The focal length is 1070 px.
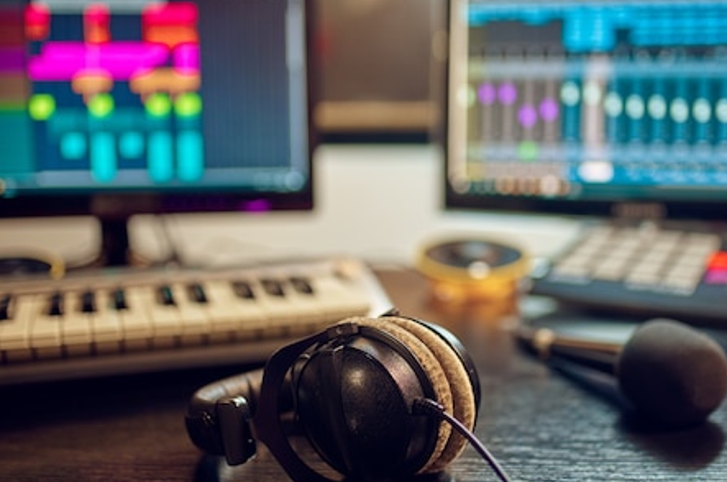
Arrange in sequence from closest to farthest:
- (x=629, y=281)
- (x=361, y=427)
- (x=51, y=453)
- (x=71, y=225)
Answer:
(x=361, y=427), (x=51, y=453), (x=629, y=281), (x=71, y=225)

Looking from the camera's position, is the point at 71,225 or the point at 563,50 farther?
the point at 71,225

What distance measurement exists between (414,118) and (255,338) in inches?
23.4

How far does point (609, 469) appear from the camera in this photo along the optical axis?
0.77m

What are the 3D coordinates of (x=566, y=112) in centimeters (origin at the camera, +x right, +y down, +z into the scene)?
(24, -15, 128)

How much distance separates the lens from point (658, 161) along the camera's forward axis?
1.25 m

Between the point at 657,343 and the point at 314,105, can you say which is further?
the point at 314,105

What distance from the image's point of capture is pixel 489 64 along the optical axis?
50.8 inches

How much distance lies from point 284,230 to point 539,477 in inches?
33.7

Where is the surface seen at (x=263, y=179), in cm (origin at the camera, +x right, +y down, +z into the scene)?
(-11, -7, 122)

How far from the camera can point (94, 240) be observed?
5.03 ft

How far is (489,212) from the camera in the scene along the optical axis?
1.31m

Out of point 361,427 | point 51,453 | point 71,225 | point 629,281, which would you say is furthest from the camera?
point 71,225

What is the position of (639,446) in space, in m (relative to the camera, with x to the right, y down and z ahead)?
(0.21, 0.16, 0.82)

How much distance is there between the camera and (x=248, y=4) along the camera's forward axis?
46.8 inches

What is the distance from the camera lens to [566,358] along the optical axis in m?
1.00

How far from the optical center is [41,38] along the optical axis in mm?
1181

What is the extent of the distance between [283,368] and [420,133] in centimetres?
81

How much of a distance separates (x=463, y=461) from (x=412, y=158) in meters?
0.79

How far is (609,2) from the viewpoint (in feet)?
4.05

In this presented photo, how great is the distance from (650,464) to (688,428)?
81mm
